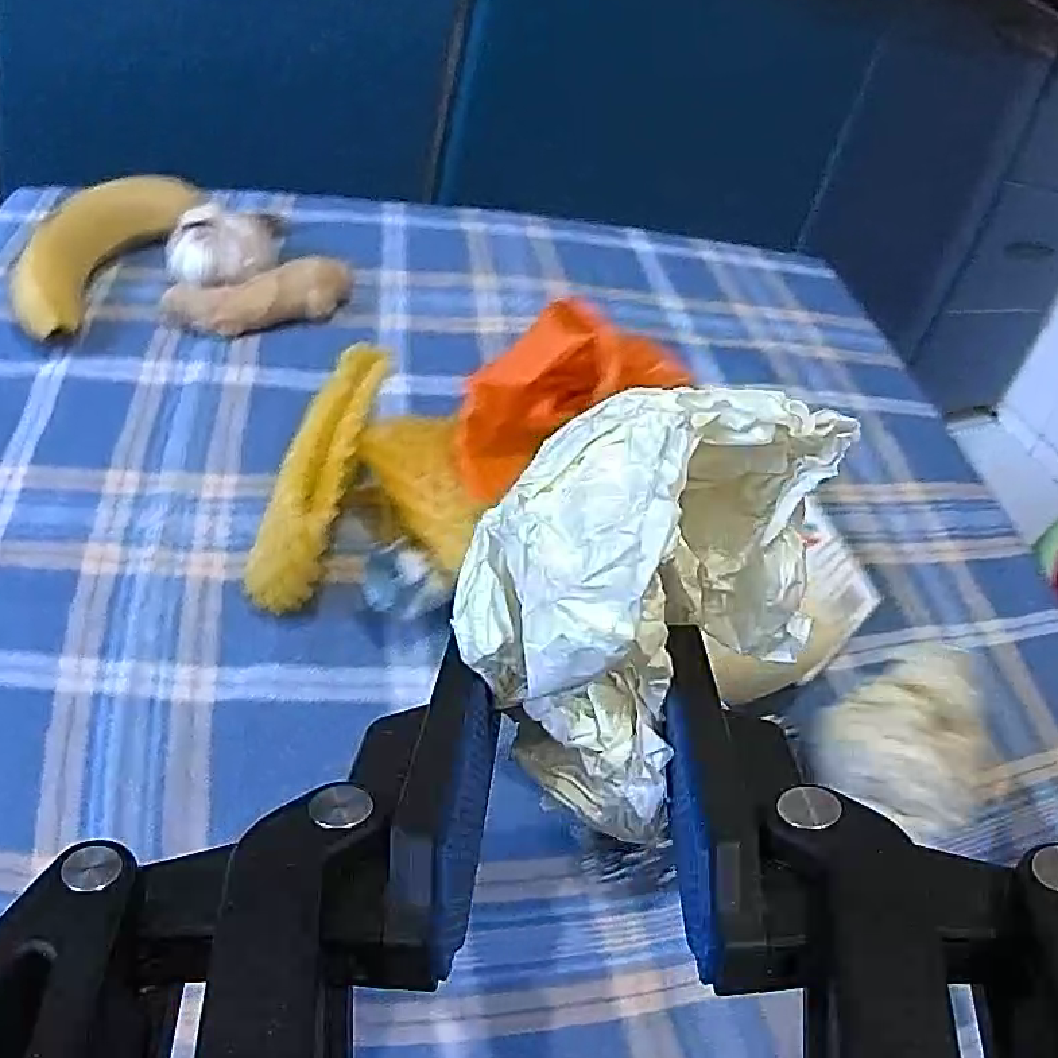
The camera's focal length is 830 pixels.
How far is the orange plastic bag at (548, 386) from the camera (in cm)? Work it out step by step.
Physical size ≈ 7.1 cm
Opposite edges: (453, 444), (633, 335)
Size in pixels = √((633 − 453)² + (444 − 335)²) = 210 px
Distance from the camera = focal length × physical size ÷ size in pixels = 830 × 7.1 ÷ 210 = 28.1 cm
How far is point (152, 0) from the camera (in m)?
0.481
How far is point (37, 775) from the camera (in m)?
0.182
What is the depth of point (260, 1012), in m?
0.048
